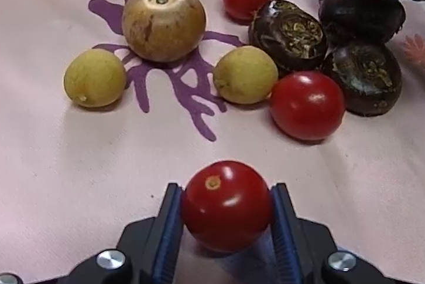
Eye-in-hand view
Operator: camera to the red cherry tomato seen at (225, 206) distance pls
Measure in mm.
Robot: 103
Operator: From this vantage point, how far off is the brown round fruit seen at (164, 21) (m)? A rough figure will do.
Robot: 0.16
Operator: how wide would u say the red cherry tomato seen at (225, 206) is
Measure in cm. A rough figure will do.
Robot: 3
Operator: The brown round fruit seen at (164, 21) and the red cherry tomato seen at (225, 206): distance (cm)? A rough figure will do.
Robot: 9
